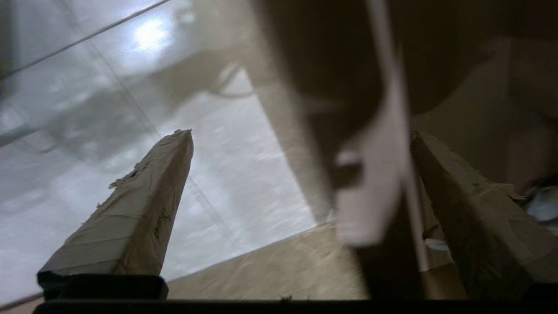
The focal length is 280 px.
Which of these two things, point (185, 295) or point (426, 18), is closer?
point (426, 18)

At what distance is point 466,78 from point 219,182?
0.385 metres

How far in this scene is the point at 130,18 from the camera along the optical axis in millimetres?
313

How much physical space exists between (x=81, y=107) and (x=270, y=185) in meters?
0.291

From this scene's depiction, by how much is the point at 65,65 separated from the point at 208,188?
25.1cm

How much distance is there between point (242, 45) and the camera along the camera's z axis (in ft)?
1.107

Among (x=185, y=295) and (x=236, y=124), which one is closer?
(x=236, y=124)

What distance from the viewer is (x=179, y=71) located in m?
0.350

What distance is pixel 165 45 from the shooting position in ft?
1.085

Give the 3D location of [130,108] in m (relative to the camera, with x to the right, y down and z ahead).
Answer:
(-0.204, -0.067, 0.374)

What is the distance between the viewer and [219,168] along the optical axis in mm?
444

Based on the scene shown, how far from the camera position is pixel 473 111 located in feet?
1.220

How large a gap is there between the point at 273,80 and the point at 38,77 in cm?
29.2

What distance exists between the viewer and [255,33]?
1.085ft

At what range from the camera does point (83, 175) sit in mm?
437

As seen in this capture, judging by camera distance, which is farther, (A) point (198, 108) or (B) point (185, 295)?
(B) point (185, 295)

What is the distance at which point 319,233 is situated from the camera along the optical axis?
558 mm

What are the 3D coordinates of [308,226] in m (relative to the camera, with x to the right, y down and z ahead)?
(0.050, 0.131, 0.549)

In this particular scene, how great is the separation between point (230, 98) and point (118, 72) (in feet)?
0.458

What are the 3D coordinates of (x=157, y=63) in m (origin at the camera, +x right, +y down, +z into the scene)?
(-0.154, -0.116, 0.343)

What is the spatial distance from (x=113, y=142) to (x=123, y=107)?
0.208ft
